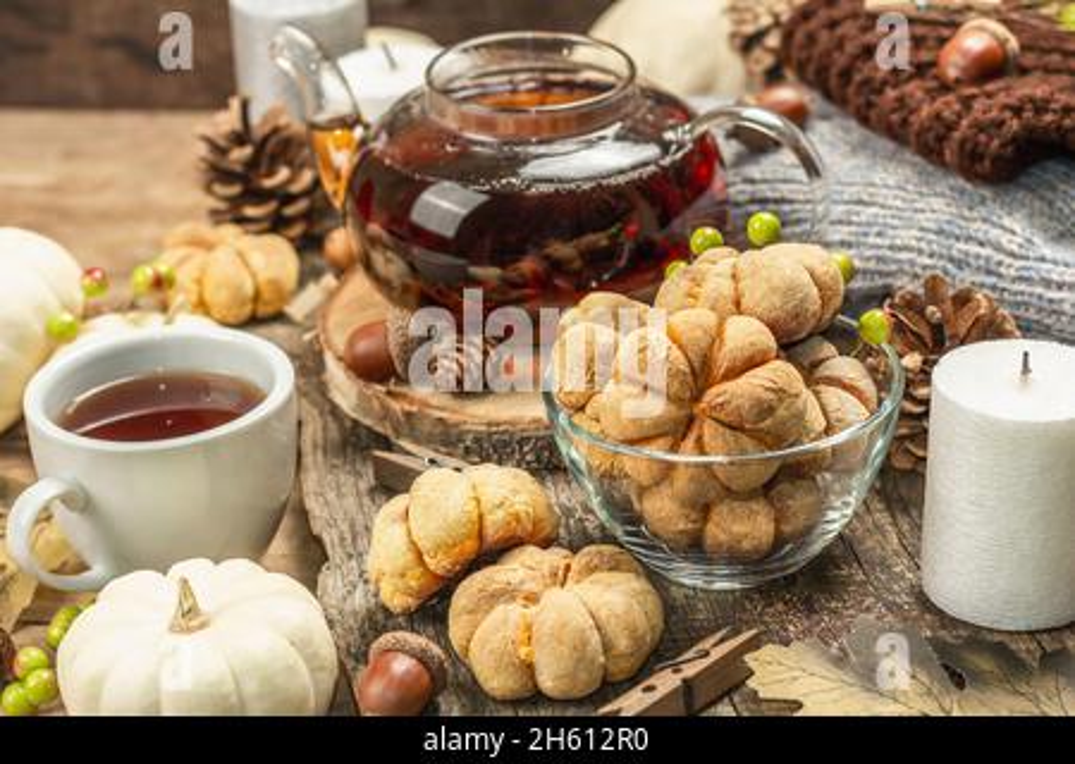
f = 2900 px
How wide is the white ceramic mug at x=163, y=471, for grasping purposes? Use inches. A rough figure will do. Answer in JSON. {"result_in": 4}
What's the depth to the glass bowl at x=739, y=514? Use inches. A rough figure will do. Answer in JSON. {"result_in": 36}
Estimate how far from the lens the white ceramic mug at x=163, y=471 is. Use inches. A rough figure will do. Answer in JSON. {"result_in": 37}
